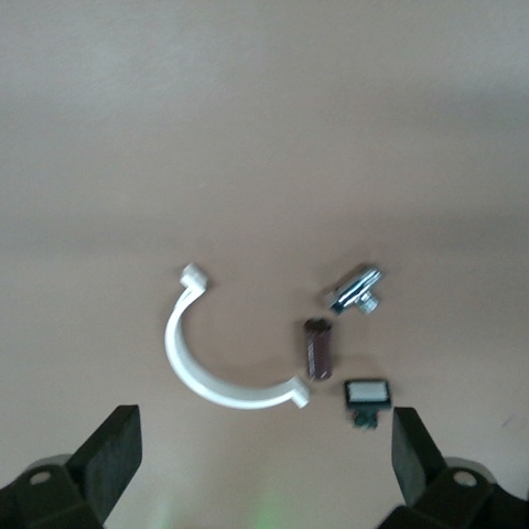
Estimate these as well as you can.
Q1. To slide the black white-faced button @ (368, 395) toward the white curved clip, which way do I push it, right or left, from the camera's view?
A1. left

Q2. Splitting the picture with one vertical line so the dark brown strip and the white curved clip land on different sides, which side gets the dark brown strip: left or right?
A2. right

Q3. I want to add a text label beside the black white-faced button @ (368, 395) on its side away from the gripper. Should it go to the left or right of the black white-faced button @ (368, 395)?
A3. right

